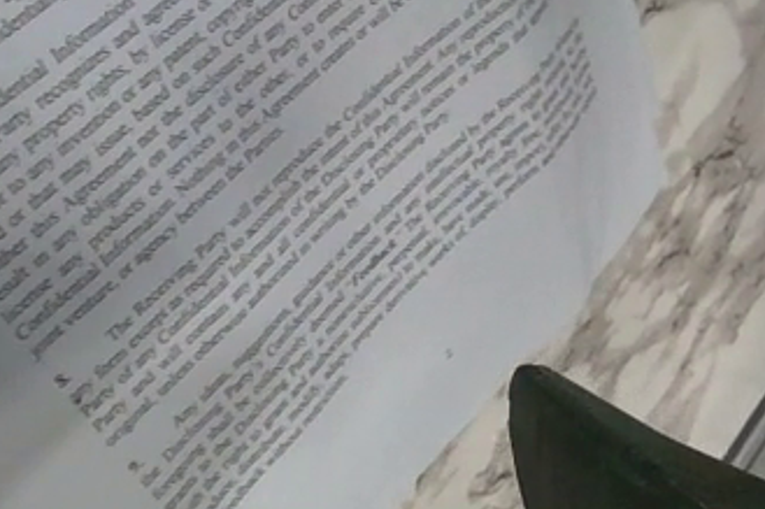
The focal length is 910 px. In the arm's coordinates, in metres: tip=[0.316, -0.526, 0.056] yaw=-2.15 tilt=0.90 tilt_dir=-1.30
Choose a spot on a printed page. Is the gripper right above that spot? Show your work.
Printed page: at (166, 63)
Where the gripper would land: (132, 338)
Offset right in the picture ≈ 0.008 m
Offset up in the picture ≈ 0.051 m
Picture right, in the arm's axes = (cos(yaw), sin(yaw)) = (cos(-2.15), sin(-2.15)) = (-0.547, -0.837)
Picture up, in the arm's axes = (-sin(yaw), cos(yaw)) = (0.837, -0.547)
Move = offset right * picture right + offset up * picture up = 0.008 * (-0.547, -0.837) + 0.051 * (0.837, -0.547) = (0.038, -0.035) m
Target = tip + move = (0.316, -0.526) + (0.038, -0.035) = (0.354, -0.561) m
Length of the move = sqrt(0.038^2 + (-0.035)^2) = 0.052 m
Lined up (within 0.02 m)? 0.052 >= 0.02, so no
